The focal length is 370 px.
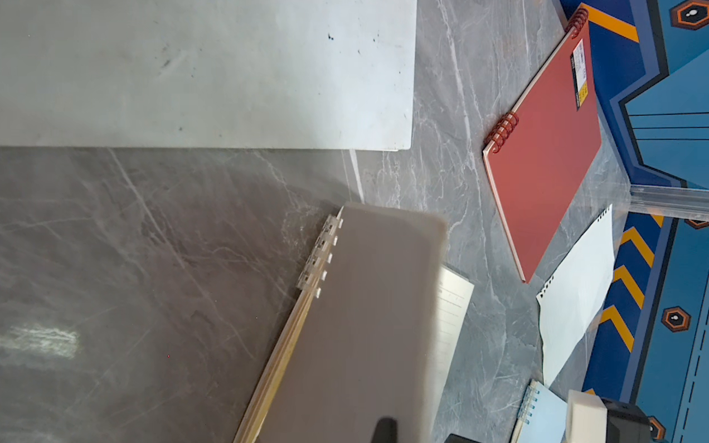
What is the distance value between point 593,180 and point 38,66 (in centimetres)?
61.6

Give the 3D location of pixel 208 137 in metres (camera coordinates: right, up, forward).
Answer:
(-0.066, 0.036, 0.183)

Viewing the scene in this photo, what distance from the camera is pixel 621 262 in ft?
2.374

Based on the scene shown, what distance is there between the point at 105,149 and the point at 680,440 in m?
0.863

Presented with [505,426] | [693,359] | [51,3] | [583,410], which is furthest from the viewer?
[693,359]

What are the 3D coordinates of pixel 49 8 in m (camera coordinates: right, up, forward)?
(-0.106, 0.070, 0.147)

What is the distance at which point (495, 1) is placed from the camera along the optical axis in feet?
1.042

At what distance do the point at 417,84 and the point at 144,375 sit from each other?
23.2 cm

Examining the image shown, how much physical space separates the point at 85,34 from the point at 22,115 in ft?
0.115

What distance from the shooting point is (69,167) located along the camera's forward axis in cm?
16.0

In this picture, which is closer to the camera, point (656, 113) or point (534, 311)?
point (534, 311)

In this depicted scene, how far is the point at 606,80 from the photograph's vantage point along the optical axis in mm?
506

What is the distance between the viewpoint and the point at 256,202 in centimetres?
20.9

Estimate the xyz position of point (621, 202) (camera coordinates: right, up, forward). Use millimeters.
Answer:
(506, 33, 648)

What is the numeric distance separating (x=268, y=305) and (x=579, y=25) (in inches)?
17.80

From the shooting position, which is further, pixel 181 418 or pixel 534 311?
pixel 534 311

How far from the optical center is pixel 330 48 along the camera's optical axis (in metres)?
0.213

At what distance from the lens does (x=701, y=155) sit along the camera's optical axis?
555mm

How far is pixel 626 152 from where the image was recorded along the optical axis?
64.3cm

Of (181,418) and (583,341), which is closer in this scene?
(181,418)

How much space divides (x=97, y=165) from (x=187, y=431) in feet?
0.421

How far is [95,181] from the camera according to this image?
16.6 cm

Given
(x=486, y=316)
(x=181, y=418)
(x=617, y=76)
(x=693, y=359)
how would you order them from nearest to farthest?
(x=181, y=418)
(x=486, y=316)
(x=617, y=76)
(x=693, y=359)
